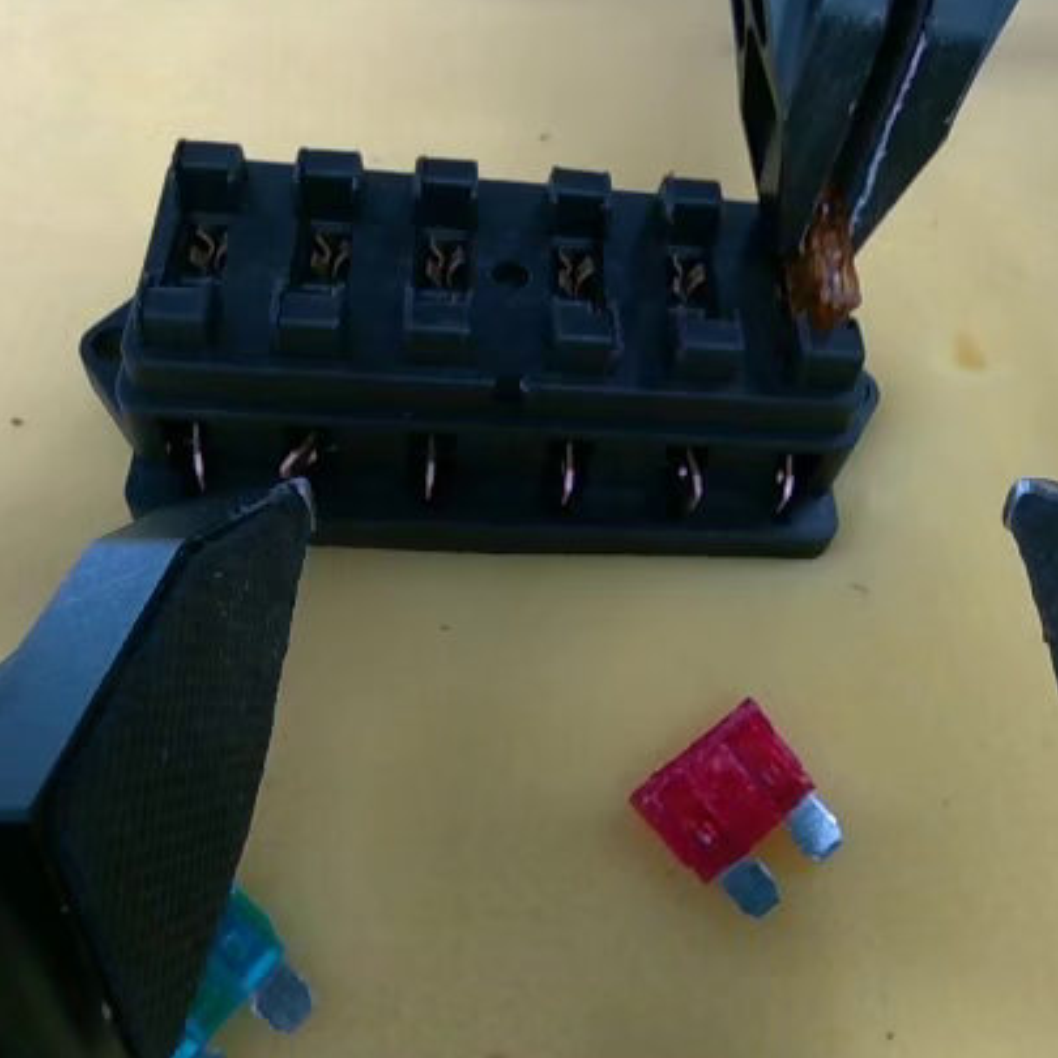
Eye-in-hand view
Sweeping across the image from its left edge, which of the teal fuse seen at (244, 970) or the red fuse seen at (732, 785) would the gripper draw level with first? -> the teal fuse
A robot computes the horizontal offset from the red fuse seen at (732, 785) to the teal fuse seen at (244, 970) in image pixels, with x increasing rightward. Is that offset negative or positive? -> negative
